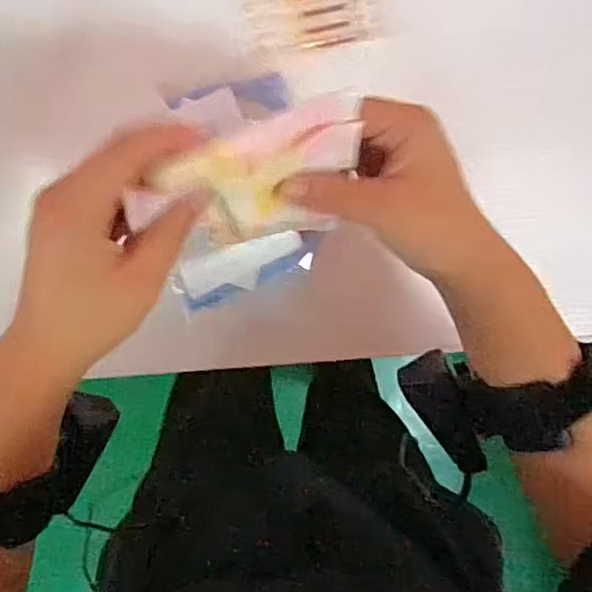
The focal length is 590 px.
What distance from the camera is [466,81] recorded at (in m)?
0.549

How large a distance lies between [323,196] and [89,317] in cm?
12.1

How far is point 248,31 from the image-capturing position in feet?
1.352

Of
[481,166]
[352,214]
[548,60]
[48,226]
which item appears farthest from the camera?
[481,166]

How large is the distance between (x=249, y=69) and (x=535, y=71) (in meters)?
0.270

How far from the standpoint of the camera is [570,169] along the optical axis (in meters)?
0.555

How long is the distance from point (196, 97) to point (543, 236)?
36.1cm

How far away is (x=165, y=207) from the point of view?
0.253 meters

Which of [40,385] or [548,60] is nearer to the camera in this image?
[40,385]

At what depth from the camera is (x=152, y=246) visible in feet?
0.841

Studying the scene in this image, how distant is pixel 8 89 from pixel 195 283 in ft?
0.643

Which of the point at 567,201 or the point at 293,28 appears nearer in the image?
the point at 293,28

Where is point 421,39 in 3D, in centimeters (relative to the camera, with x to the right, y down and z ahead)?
(11.2, -23.4, 53.9)

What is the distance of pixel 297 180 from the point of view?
0.276m

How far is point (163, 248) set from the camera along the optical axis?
0.853ft

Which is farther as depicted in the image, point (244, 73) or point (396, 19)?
point (396, 19)

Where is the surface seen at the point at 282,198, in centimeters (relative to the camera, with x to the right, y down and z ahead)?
(-0.7, -4.8, 28.3)

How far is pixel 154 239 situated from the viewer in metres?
0.256

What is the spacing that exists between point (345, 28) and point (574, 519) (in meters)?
0.336

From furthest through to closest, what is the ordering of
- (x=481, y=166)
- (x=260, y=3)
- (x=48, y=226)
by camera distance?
(x=481, y=166), (x=260, y=3), (x=48, y=226)

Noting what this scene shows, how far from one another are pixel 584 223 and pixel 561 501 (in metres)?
0.317

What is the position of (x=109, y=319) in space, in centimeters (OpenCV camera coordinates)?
(-8.4, 1.0, 25.8)

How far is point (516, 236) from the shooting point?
0.593m
